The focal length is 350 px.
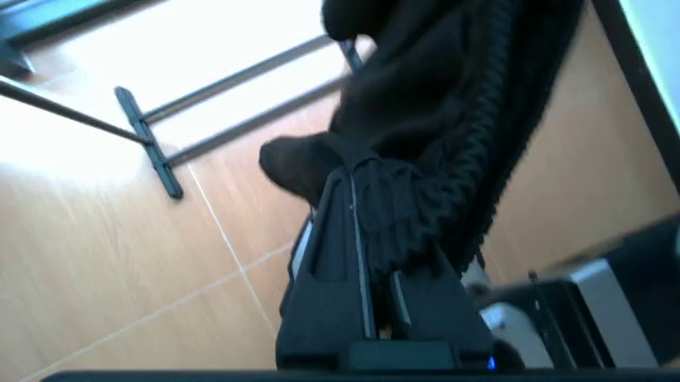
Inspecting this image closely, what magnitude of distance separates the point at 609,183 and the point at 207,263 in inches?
60.23

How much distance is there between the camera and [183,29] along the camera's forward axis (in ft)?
3.773

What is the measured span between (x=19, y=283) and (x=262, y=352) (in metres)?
0.790

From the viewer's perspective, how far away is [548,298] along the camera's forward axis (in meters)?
0.415

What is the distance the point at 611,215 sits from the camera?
133.0 centimetres

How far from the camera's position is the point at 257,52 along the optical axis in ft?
3.868

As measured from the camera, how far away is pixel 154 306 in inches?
44.12

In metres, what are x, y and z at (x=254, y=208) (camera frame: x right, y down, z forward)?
(-0.276, 0.058, 1.169)

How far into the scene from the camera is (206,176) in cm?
115.2

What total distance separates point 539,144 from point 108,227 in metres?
1.543

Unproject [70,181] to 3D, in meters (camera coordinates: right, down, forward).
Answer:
(-0.851, -0.029, 1.099)

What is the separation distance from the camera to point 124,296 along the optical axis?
3.641 ft

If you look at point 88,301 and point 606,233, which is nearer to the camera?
point 88,301

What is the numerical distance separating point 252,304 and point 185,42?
0.903m

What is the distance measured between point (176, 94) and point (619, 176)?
167.6cm

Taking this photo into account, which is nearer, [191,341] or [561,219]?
[191,341]

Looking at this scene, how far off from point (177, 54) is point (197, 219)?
552mm

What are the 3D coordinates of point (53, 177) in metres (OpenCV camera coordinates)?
(-0.902, -0.043, 1.094)

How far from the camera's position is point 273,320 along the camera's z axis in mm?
1164

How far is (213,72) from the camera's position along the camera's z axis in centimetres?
115.8

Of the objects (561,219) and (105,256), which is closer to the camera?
(105,256)
